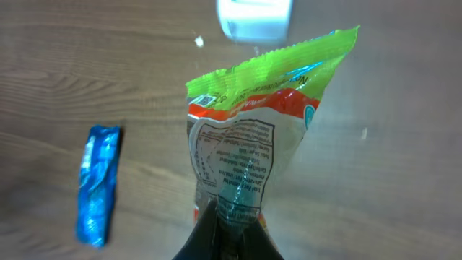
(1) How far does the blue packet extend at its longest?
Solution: 7.2 in
